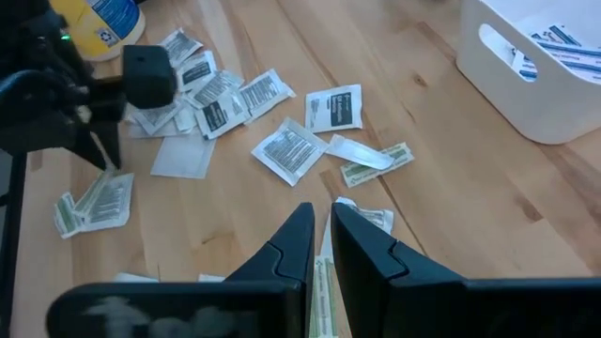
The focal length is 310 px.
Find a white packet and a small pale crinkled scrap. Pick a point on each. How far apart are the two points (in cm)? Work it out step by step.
White packet: pixel (288, 151), depth ~ 29.0 cm
Small pale crinkled scrap: pixel (358, 174), depth ~ 26.6 cm
Difference in the image plane ~ 6.4 cm
Depth difference = 29.0 - 26.6 = 2.4 cm
Total distance = sqrt(difference in the image plane**2 + depth difference**2) = sqrt(6.4**2 + 2.4**2) = 6.8 cm
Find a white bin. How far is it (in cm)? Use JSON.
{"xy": [549, 106], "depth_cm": 20.5}
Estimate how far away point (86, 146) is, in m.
0.300
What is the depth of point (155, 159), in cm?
32.8
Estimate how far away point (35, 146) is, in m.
0.218
